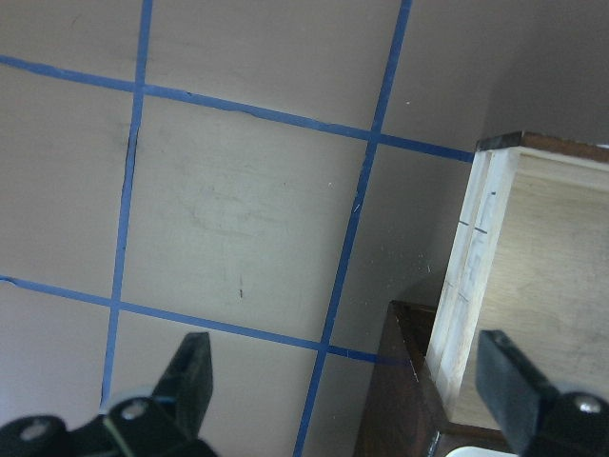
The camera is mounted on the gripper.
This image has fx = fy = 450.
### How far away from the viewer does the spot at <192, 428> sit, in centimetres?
12.3 cm

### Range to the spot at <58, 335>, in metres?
0.501 m

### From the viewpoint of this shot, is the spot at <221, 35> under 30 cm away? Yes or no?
no

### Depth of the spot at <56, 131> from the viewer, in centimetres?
44.8 cm

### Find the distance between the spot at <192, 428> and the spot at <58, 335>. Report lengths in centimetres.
46.0 cm

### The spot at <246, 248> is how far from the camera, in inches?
18.4 in

